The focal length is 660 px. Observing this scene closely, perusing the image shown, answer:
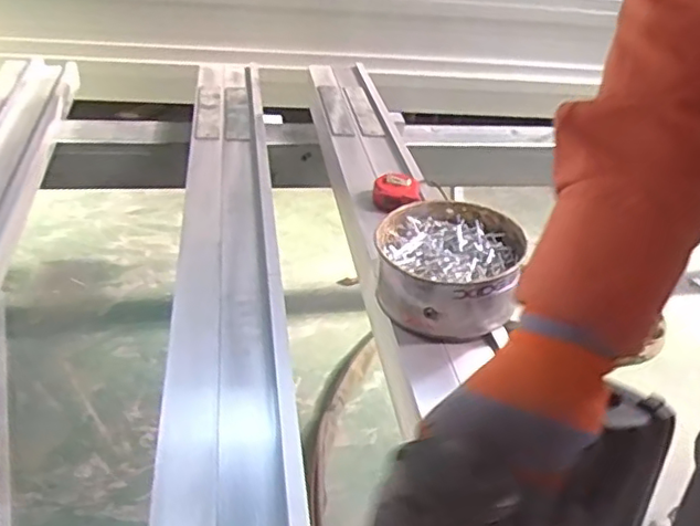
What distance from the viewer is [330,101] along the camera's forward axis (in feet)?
4.555

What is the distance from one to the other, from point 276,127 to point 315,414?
2.003 feet

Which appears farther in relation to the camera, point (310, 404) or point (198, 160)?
point (310, 404)

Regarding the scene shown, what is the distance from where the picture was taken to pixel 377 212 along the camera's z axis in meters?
0.932

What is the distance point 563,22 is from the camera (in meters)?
2.700

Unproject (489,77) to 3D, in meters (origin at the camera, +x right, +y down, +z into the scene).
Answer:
(0.565, -0.748, 2.687)

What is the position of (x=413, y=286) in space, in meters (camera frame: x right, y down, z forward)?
(0.066, 0.025, 0.690)

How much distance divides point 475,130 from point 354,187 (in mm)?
371

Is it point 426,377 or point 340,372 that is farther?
point 340,372

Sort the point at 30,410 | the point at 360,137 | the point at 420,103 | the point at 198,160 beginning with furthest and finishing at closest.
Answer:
the point at 420,103 > the point at 30,410 > the point at 360,137 > the point at 198,160

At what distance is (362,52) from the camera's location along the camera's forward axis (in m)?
2.577

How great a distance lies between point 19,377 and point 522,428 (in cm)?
140.0

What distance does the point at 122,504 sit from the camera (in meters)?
1.198

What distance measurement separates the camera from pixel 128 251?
1.913 meters

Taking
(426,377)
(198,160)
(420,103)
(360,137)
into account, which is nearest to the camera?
(426,377)

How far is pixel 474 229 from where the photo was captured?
797 mm

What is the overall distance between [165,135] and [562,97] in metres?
1.982

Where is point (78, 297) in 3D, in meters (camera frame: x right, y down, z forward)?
(-0.691, 0.089, 1.694)

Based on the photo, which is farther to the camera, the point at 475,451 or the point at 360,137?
the point at 360,137

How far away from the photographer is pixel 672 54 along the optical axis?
0.313m

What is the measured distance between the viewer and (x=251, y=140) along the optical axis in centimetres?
112.9

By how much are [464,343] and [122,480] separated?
2.694 ft

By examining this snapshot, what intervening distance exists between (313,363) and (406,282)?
2.944 ft
